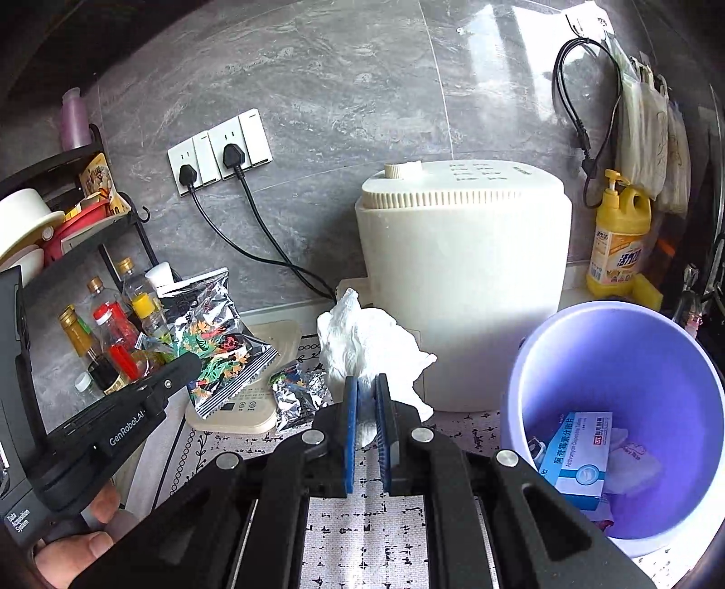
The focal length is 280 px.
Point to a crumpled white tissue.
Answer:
(367, 345)

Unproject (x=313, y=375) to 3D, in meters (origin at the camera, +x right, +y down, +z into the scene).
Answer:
(-0.062, 0.084, 0.351)

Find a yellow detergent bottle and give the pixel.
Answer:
[619, 240]

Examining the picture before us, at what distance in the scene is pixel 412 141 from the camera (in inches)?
13.25

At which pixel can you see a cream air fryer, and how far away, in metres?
(462, 281), 0.201 metres

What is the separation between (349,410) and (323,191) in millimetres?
361

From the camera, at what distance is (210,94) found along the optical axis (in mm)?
278

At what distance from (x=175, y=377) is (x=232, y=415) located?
0.229m

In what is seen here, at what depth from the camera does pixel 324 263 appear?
450mm

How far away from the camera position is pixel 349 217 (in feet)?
1.332

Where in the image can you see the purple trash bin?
(680, 345)

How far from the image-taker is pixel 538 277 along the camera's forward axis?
0.622ft

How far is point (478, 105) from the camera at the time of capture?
0.965ft

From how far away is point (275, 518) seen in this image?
0.148 ft

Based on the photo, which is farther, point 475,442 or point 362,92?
point 362,92

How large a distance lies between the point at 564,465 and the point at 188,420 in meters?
0.465

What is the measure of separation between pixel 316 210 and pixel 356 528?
0.418 m

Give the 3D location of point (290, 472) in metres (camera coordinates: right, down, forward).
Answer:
(-0.018, 0.041, 0.061)

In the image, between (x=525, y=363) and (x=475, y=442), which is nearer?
(x=525, y=363)

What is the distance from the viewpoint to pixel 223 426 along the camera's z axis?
1.063 ft

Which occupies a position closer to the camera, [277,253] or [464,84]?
[464,84]
